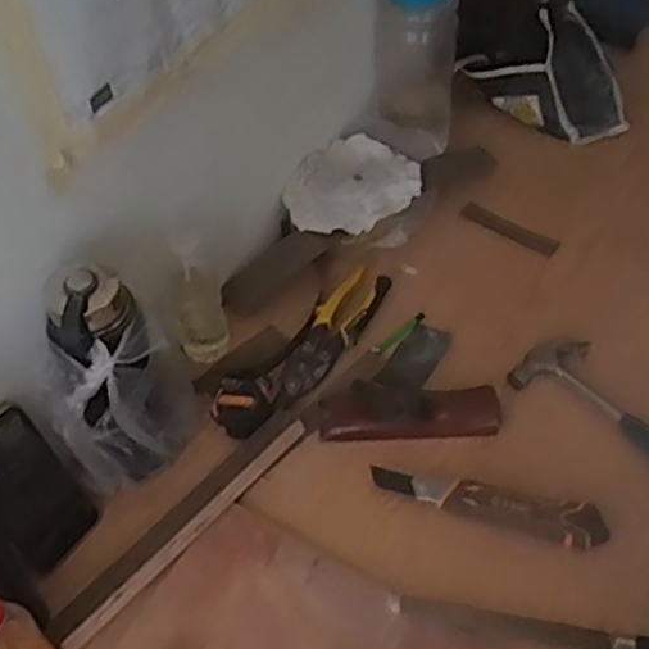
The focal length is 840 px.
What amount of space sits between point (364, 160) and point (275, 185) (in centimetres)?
13.0

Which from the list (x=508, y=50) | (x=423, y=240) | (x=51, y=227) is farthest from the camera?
(x=508, y=50)

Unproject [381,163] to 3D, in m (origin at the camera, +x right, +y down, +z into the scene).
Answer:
(0.075, -0.211, 1.097)

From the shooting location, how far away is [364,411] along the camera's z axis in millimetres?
901

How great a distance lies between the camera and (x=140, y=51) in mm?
717

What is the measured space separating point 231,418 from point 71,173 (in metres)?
0.32

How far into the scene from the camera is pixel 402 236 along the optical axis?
1.05m

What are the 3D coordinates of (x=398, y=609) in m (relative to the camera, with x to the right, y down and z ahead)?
(0.068, 0.264, 0.787)

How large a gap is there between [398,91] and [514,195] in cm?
30.0

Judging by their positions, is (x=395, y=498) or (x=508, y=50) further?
(x=508, y=50)

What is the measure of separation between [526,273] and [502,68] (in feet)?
1.05

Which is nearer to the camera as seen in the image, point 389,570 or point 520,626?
point 520,626

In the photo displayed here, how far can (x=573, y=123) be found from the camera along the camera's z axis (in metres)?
1.17

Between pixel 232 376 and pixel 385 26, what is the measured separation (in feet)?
1.56

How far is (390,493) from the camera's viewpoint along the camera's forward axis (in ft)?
2.84

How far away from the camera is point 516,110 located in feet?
3.98

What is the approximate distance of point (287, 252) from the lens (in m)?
1.10

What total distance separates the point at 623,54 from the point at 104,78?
39.70 inches

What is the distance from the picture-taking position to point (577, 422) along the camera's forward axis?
0.91m

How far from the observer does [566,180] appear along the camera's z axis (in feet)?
4.09

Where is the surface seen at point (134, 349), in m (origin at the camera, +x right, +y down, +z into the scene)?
(-0.168, 0.022, 0.750)

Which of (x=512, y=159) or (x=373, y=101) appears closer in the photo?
(x=373, y=101)

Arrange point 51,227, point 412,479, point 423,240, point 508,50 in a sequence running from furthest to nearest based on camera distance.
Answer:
point 508,50, point 423,240, point 412,479, point 51,227
